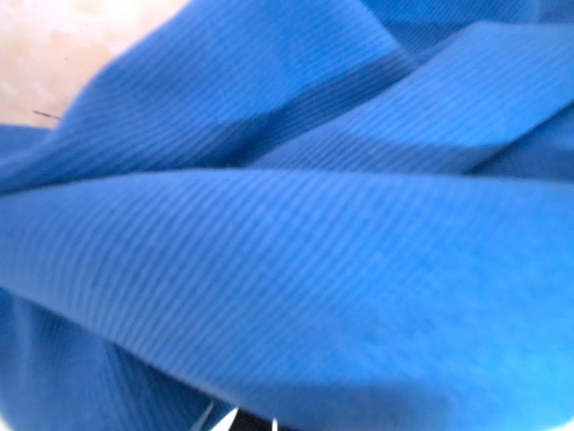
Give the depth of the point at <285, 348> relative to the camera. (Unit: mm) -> Approximately 49 mm
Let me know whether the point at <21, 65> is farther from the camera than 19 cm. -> No
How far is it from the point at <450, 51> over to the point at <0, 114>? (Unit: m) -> Approximately 0.165 m
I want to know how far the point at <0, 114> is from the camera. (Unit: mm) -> Approximately 94 mm
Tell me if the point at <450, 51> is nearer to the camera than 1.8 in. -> No
